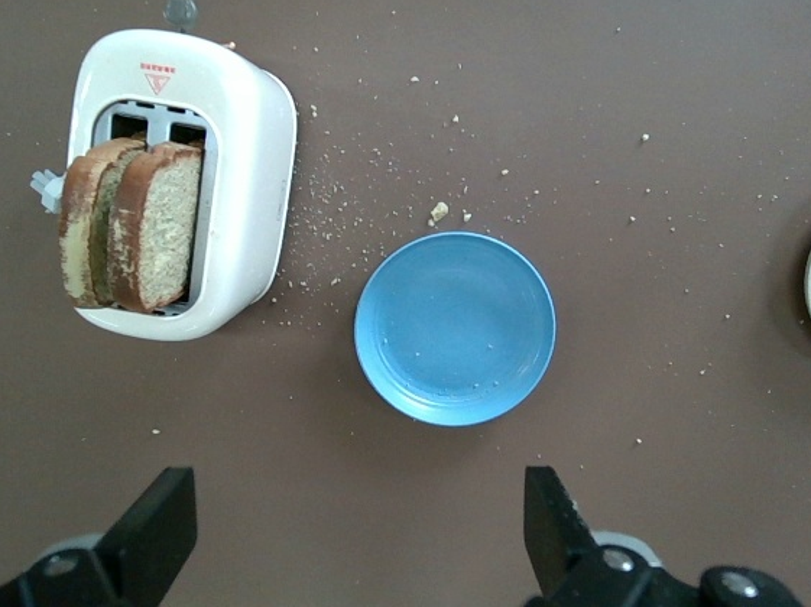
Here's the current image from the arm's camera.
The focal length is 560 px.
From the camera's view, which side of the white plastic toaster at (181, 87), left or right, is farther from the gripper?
left
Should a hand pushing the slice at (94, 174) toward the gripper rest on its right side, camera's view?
no
